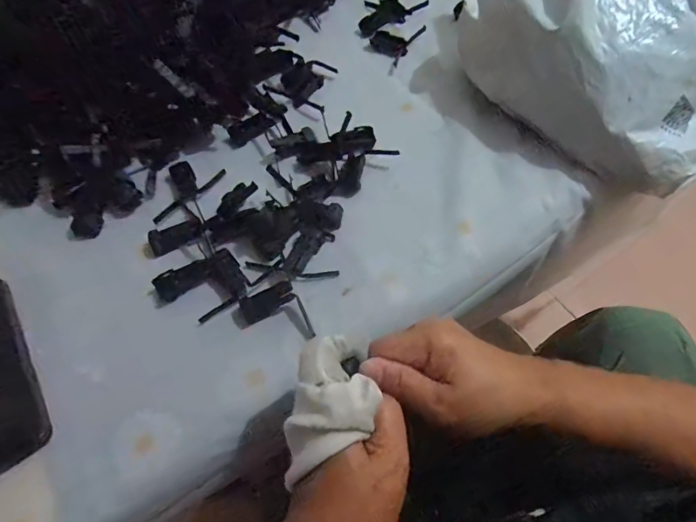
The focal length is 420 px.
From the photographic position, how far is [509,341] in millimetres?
548

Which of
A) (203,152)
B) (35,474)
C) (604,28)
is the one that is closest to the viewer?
(35,474)

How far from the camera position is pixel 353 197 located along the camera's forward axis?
40.6 cm

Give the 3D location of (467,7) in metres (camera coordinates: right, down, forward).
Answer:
(0.122, -0.258, 0.419)

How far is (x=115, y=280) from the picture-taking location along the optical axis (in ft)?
1.281

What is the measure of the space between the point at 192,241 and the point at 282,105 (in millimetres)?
186

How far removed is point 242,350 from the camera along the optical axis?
0.346 metres

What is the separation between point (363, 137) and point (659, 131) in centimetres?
27.4

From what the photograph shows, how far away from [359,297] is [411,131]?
0.631 feet

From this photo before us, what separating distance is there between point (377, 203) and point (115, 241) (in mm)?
243

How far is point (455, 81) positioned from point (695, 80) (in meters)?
0.223

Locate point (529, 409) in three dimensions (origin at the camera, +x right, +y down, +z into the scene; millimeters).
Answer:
(108, 88, 239)

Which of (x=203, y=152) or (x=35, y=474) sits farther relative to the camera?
(x=203, y=152)

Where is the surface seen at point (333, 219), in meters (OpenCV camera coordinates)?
(-0.011, -0.038, 0.392)

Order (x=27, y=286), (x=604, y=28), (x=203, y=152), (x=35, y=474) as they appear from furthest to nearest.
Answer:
(x=203, y=152) > (x=27, y=286) > (x=604, y=28) > (x=35, y=474)

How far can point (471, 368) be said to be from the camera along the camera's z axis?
24.4 cm

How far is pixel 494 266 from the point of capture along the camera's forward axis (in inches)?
14.00

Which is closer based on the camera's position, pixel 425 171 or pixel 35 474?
pixel 35 474

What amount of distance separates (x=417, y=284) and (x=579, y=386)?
0.147 m

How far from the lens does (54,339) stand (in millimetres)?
368

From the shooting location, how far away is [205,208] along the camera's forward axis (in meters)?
0.410

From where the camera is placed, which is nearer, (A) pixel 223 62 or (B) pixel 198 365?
(B) pixel 198 365

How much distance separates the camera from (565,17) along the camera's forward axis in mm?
343
